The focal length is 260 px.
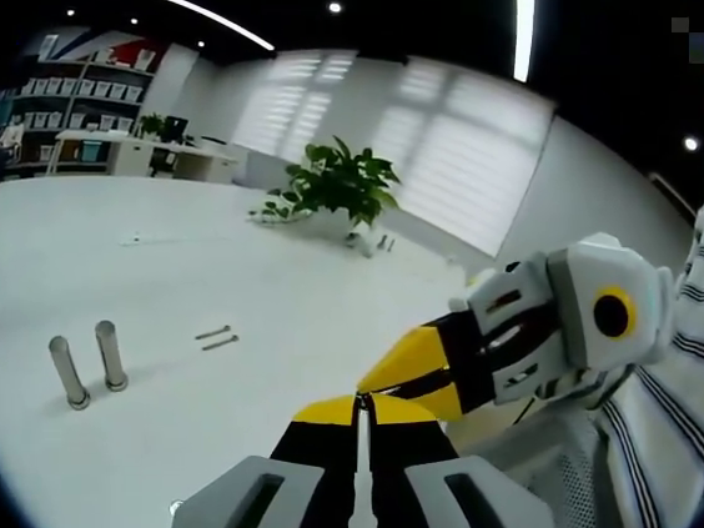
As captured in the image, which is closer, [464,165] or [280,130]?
[464,165]

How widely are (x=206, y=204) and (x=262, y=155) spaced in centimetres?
73.9

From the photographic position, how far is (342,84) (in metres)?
2.69

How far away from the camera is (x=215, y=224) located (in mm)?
621

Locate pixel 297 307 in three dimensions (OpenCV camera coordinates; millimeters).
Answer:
(-91, 72, 433)

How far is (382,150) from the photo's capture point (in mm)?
2541

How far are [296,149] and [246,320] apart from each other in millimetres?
3118

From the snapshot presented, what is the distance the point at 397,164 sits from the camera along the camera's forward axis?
2.48m

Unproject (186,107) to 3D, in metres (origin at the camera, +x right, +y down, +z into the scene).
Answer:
(-3.256, -3.138, 3.794)

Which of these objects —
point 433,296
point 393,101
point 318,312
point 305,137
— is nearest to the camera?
point 318,312

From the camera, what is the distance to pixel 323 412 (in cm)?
8.7

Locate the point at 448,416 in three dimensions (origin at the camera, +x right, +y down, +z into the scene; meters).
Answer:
(0.049, 0.076, 0.111)

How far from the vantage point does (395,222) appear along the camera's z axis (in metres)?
2.53

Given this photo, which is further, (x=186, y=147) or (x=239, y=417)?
(x=186, y=147)

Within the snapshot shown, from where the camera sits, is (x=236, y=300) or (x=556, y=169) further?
(x=556, y=169)

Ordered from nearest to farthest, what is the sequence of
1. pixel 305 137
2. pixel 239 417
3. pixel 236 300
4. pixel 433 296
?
pixel 239 417 < pixel 236 300 < pixel 433 296 < pixel 305 137

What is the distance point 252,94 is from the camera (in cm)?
337.7

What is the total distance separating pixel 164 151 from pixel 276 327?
394.8cm

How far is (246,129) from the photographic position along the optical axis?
3420 millimetres

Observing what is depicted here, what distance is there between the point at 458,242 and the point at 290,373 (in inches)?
89.77

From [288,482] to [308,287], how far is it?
1.572 ft

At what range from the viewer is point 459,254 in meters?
2.28

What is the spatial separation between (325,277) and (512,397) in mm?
516
